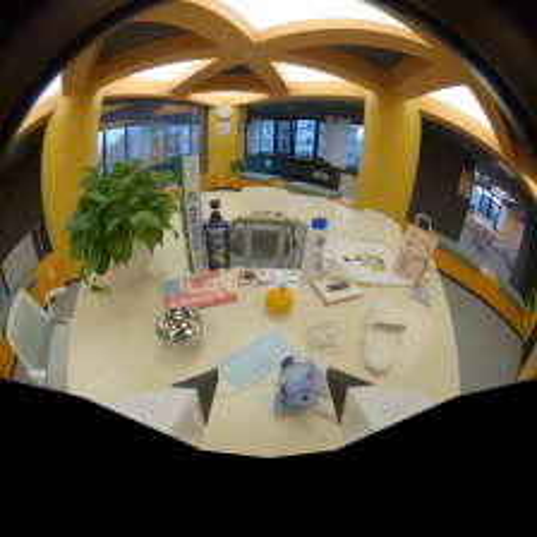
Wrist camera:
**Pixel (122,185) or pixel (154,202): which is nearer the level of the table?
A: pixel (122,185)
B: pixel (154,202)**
B

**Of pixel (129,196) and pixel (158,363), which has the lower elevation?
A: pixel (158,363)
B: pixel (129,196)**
A

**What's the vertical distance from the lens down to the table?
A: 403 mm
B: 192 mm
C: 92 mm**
A

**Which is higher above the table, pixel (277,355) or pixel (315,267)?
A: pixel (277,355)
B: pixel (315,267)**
B

